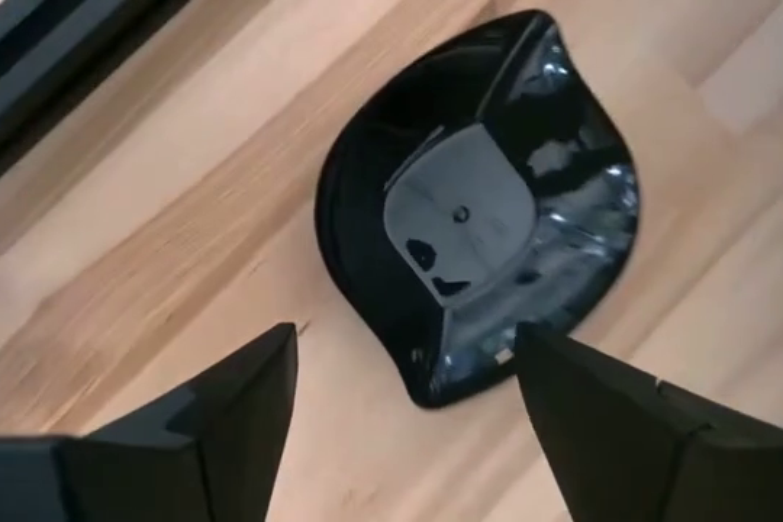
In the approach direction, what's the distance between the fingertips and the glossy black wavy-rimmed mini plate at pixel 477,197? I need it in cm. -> 4 cm
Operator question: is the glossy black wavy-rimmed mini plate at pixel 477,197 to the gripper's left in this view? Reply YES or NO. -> NO
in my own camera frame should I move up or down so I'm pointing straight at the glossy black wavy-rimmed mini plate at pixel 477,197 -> up
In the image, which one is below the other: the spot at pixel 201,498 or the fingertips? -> the spot at pixel 201,498
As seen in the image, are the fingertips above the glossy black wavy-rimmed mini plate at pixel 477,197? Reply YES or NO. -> NO
